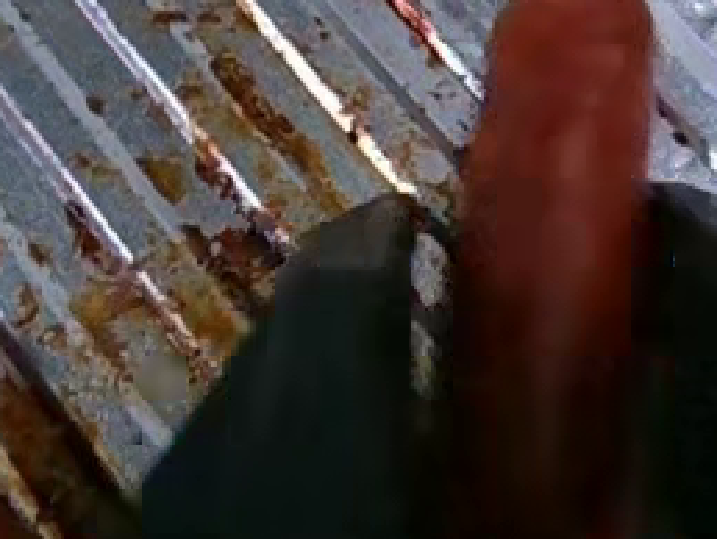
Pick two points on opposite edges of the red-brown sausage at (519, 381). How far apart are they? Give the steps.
Physical span: about 1.5 cm
Opposite edges: (451, 380), (634, 385)
Apparent span = sqrt((634 - 451)^2 + (385 - 380)^2) = 183 px
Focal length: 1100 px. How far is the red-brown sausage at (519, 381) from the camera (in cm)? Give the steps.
Distance from the camera = focal length * physical span / apparent span = 1100 * 1.5 / 183 = 9.0 cm
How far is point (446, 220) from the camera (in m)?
0.11
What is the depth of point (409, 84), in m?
0.12
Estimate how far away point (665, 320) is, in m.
0.08
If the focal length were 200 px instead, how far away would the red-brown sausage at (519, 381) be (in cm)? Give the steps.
Distance from the camera = focal length * physical span / apparent span = 200 * 1.5 / 183 = 1.6 cm
